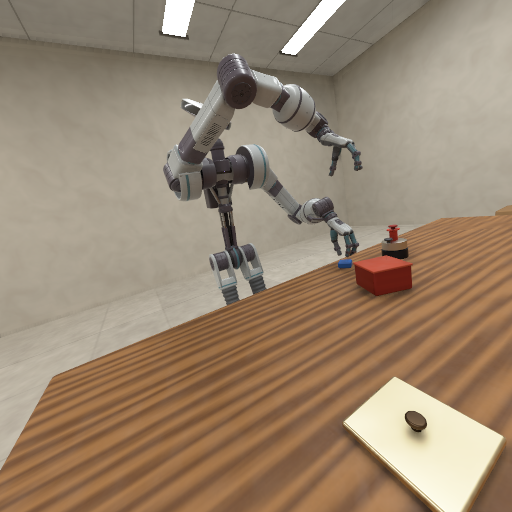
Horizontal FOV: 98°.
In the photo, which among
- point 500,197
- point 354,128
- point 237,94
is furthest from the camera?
point 354,128

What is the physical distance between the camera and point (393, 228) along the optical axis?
3.410ft

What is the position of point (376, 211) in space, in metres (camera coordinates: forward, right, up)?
(6.116, 3.315, 1.224)

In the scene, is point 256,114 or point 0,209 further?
point 256,114

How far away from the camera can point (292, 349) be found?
56.2 centimetres

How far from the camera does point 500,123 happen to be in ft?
12.471

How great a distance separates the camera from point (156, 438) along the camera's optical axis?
1.310 feet

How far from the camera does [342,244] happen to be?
4.879 meters

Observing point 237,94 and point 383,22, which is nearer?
point 237,94

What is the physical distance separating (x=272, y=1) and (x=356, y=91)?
10.518 feet

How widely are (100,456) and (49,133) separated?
4874 mm

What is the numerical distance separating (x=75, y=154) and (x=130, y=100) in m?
1.357

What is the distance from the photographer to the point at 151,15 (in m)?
3.313

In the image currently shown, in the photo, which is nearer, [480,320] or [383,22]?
[480,320]

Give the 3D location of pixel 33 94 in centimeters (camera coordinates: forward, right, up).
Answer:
(337.4, -337.6, 245.1)

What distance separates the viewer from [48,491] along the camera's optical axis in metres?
0.348

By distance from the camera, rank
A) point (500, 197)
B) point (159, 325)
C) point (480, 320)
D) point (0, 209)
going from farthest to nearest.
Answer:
point (500, 197) → point (0, 209) → point (159, 325) → point (480, 320)

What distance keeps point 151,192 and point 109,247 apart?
1268 millimetres

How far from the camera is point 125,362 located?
655 millimetres

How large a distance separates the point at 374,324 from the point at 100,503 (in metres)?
0.629

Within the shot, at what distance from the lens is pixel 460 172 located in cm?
441.2

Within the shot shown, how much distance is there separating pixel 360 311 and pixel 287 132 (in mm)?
5945

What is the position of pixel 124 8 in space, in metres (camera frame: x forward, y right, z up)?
(3.129, -1.850, 3.483)
